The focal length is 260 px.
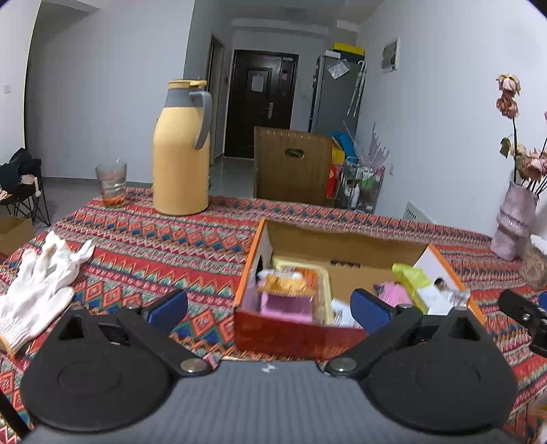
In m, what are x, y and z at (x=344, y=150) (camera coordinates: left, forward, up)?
(-0.792, 2.557, 0.826)

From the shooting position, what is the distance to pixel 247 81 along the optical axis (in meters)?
4.121

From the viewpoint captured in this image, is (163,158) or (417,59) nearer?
(163,158)

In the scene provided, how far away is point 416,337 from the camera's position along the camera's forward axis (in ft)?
0.275

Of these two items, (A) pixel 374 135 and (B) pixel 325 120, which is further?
(B) pixel 325 120

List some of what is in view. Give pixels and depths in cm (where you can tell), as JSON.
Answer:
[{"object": "box", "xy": [297, 336], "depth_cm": 24.2}, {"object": "white glove", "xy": [37, 287]}, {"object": "snacks", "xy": [287, 293], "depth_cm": 27.0}]

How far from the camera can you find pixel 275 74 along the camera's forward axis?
13.271ft

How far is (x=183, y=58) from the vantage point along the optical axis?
2115 millimetres

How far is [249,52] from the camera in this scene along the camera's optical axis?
3.840m

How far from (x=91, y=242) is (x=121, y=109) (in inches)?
107.51

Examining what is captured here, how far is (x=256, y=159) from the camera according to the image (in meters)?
1.125

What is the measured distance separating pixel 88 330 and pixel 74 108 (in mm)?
3623

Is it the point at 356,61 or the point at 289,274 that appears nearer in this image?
the point at 289,274

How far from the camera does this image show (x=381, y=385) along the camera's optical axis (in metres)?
0.048

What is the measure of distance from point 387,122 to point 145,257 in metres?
2.190

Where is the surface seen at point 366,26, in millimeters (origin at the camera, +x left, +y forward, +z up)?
(-1222, 2292, 2543)

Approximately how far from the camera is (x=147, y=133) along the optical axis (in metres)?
2.475

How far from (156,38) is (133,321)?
304.2 centimetres
